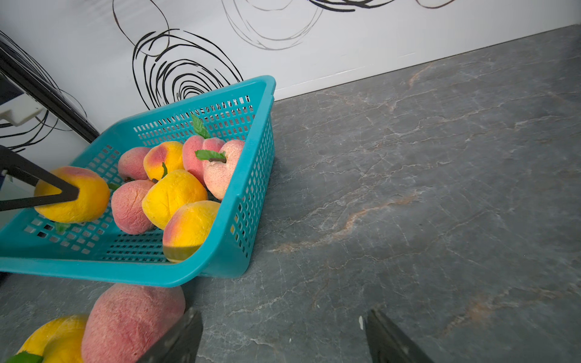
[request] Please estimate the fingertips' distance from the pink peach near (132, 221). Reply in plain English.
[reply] Roughly 28.6 cm.
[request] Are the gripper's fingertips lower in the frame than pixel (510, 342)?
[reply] No.
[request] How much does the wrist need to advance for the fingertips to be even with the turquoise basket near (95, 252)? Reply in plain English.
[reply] The turquoise basket near (95, 252) is 17.9 cm ahead.
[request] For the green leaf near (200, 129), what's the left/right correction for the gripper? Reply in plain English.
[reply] From here, 13.2 cm to the left.
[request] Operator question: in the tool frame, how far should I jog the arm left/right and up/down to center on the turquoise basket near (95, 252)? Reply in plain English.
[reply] You'd move 30.6 cm to the left and 15.5 cm down.
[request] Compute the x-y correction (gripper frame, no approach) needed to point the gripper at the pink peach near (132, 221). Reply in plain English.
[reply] To center the pink peach near (132, 221) on the tool axis, the gripper moves 21.6 cm to the left and 8.7 cm down.
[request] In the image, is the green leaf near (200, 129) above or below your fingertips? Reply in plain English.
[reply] In the image, the green leaf near (200, 129) is above the fingertips.
